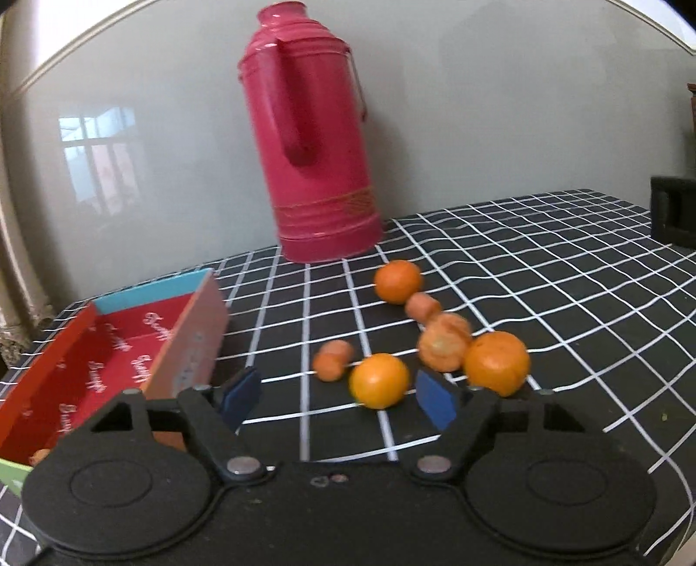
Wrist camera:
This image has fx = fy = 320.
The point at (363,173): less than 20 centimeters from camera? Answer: No
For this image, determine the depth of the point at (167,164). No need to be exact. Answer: 45 centimeters
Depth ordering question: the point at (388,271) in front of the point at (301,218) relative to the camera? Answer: Yes
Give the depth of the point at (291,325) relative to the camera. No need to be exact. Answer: 28 centimeters
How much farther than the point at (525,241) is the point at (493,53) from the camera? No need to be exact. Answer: 7 centimeters
